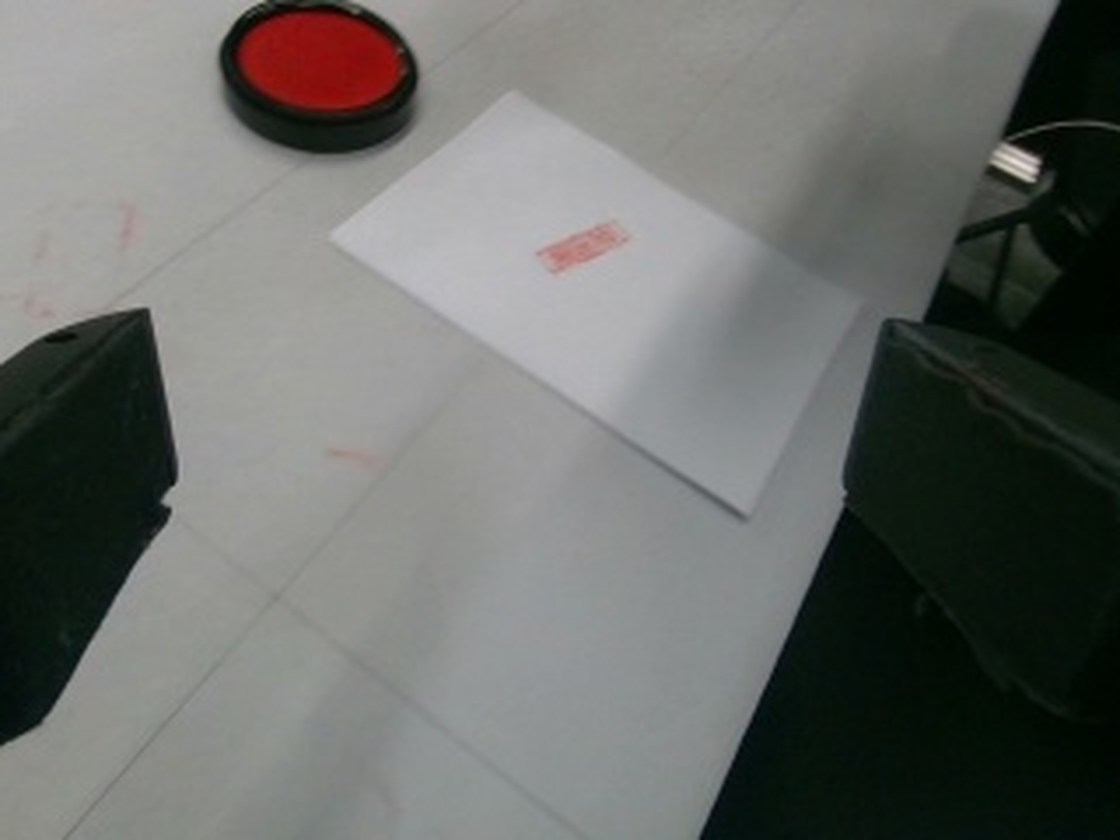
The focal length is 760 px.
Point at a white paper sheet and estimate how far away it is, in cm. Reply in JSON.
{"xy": [589, 271], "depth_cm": 24.8}
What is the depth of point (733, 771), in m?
0.190
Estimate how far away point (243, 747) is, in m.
0.161
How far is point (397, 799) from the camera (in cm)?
16.1
